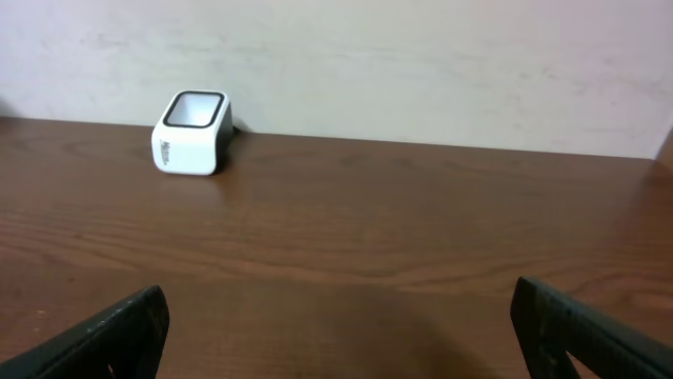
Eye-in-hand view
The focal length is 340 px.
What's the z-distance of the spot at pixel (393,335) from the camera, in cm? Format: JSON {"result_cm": 27.3}
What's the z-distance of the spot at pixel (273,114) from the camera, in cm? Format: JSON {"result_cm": 59.3}
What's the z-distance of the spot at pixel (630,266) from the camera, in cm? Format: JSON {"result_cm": 35.5}
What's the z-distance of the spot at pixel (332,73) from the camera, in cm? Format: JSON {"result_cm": 55.1}
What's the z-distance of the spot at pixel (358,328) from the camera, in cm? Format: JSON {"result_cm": 27.6}
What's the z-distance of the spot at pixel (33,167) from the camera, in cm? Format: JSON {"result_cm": 46.9}
